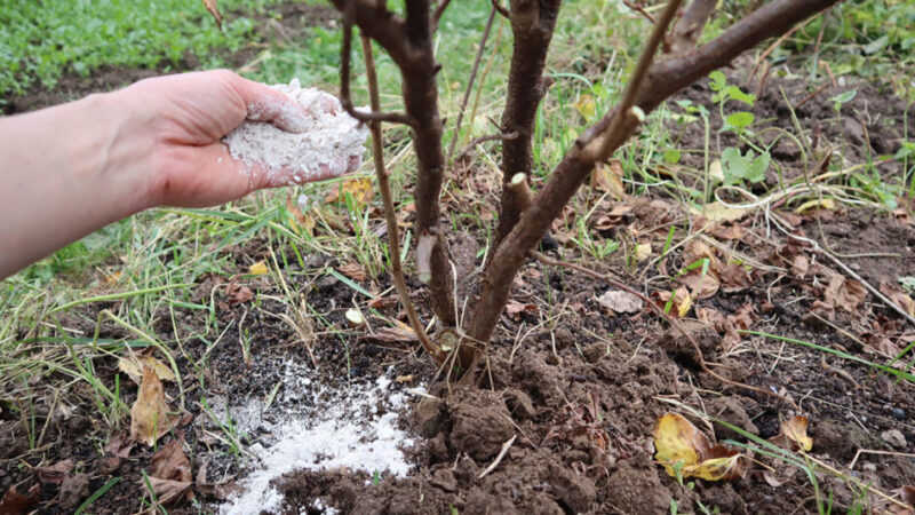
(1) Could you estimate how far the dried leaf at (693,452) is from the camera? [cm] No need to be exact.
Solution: About 51 centimeters from the camera.
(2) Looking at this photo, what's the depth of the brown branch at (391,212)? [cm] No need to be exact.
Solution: Estimated at 47 centimeters.
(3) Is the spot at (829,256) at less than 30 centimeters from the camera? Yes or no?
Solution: no
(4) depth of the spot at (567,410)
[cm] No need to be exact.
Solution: 53 centimeters, roughly.
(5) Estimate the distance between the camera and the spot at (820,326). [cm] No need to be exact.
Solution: 62 centimeters or so.
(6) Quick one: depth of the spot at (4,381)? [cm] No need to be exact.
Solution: Depth: 60 centimeters.
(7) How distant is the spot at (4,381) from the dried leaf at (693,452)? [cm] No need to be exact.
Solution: Roughly 54 centimeters.
